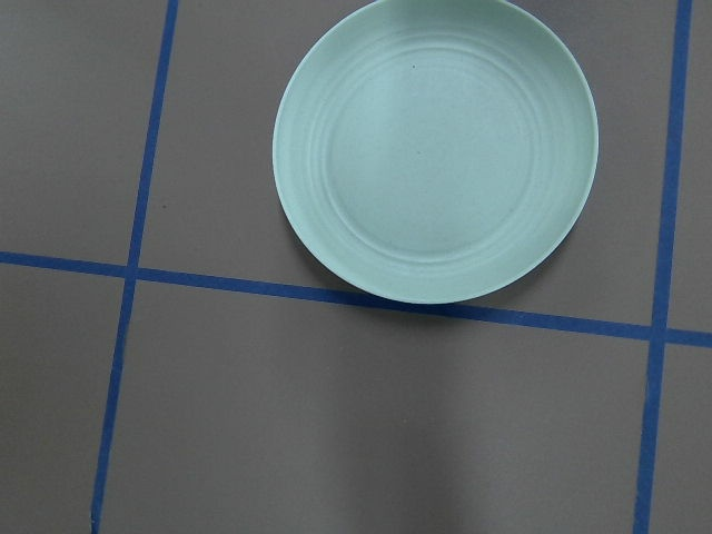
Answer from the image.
pixel (119, 437) depth value ... 0.42 m.
distance camera to pixel (352, 145) ... 0.40 m.
pixel (28, 269) to pixel (233, 319) straight line ... 0.19 m.
viewer distance to pixel (340, 439) ... 0.39 m.
